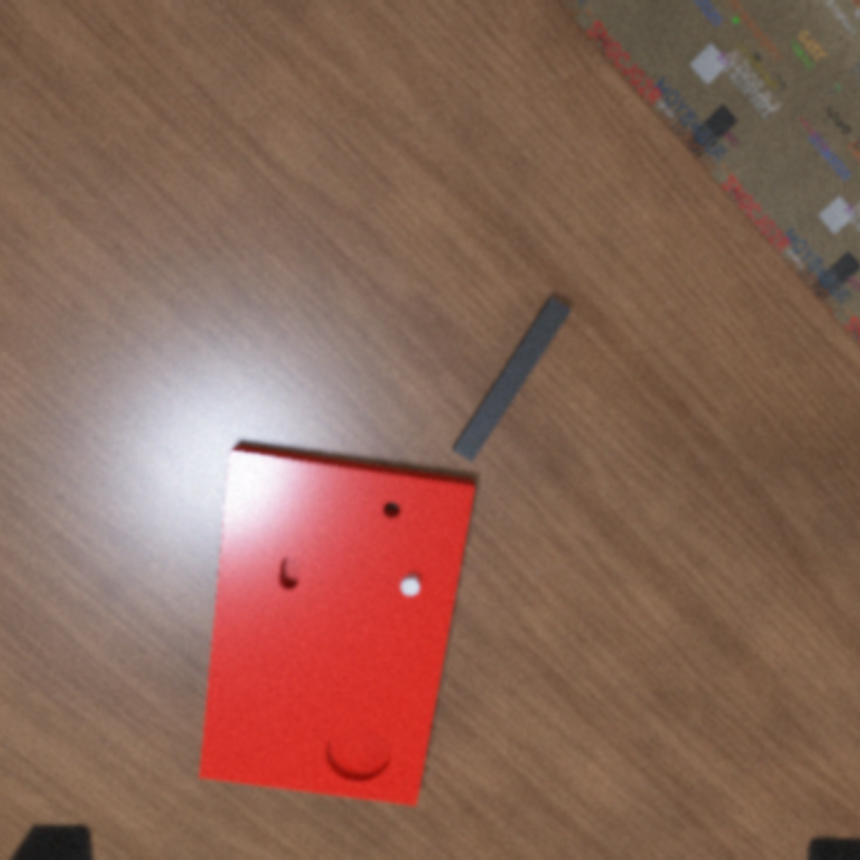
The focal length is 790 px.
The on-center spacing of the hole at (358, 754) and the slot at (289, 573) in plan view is 12.8 cm.
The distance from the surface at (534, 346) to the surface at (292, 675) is 24.0 cm.
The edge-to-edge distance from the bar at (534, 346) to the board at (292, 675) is 1.2 cm.
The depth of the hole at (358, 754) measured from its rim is 0.7 cm.
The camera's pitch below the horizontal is 74°.
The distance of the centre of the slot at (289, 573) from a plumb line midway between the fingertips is 14.0 cm.
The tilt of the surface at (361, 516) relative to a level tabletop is 0°.
